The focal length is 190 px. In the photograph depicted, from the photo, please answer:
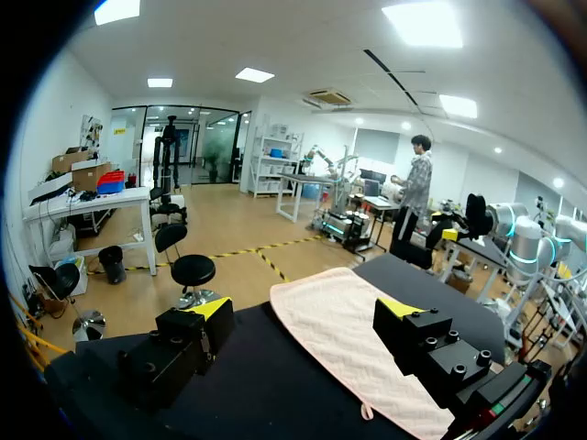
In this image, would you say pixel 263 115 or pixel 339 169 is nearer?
pixel 339 169

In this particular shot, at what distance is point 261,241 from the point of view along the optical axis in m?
2.21

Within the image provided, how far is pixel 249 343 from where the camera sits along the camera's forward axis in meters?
0.32

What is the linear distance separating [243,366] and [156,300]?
4.046ft

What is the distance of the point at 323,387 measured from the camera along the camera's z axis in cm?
25.4

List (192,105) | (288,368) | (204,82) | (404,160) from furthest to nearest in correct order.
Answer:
(404,160)
(192,105)
(204,82)
(288,368)

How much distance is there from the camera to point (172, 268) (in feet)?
3.15

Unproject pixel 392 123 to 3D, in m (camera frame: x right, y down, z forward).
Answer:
(1.902, -2.163, 3.319)

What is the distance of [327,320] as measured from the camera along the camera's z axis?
16.15 inches

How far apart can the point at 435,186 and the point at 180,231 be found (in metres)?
4.43

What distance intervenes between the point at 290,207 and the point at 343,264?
1741 mm

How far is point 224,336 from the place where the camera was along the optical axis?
0.293ft

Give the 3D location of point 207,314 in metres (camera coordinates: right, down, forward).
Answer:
(-0.045, 0.042, 0.079)

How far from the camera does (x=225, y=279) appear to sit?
1492 mm

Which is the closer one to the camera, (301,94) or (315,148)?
(315,148)

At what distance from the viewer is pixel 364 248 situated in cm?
250.8

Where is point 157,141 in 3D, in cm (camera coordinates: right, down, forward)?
(-171.3, -101.8, 168.3)

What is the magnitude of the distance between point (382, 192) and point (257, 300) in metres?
3.62

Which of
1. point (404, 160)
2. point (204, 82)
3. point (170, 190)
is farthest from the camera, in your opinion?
point (404, 160)

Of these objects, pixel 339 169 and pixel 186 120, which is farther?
pixel 186 120

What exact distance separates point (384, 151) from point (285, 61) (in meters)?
3.08

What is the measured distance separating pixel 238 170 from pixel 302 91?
2377 mm

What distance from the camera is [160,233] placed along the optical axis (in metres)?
0.88
